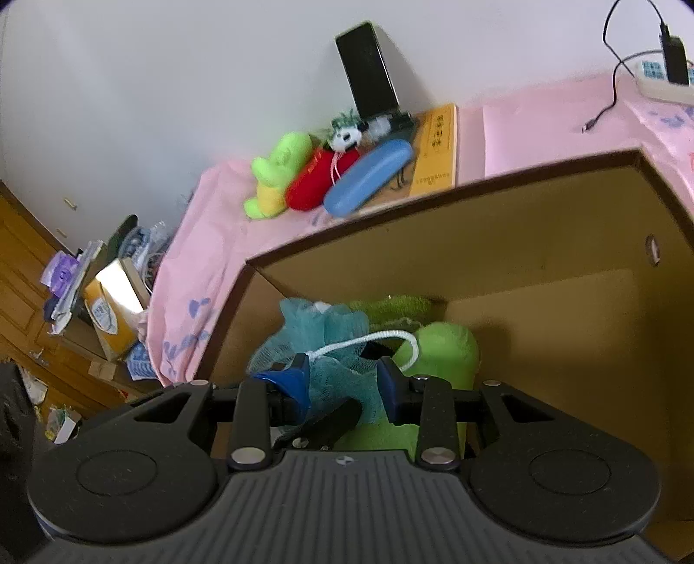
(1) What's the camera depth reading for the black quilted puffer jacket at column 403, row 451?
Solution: No black quilted puffer jacket visible
(2) How far away does point column 186, row 145 sit from the point where this was shot?
Solution: 28 inches
(3) From where this photo was taken, how far away is the green plush at column 443, row 352?
Solution: 7 inches
